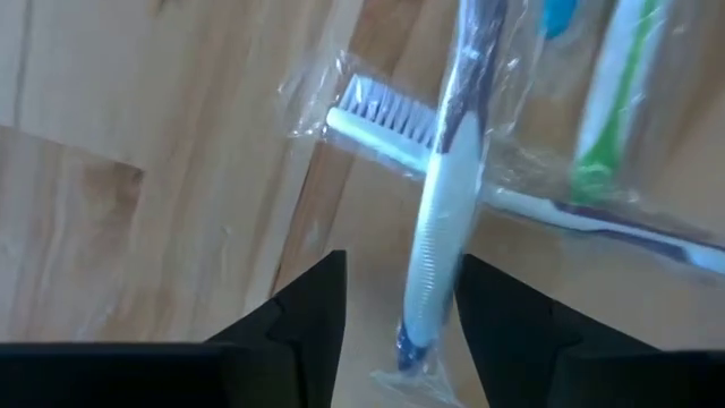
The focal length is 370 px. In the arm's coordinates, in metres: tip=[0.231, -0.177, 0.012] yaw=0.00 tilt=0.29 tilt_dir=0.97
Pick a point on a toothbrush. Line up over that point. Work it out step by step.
Toothbrush: at (636, 32)
Where the gripper would land: (398, 270)
Error right in the picture ~ 0.065 m
Error up in the picture ~ 0.069 m
Picture right, in the arm's axes = (cos(yaw), sin(yaw)) = (cos(0.00), sin(0.00)) = (1.000, 0.000)
Picture up, in the arm's axes = (-sin(yaw), cos(yaw)) = (0.000, 1.000)
Move = error right * picture right + error up * picture up = 0.065 * (1.000, 0.000) + 0.069 * (0.000, 1.000) = (0.065, 0.069) m
New position = tip + move = (0.231, -0.177) + (0.065, 0.069) = (0.296, -0.108) m
Length of the move = sqrt(0.065**2 + 0.069**2) = 0.095 m
Lined up already (within 0.02 m)? 0.095 >= 0.02, so no
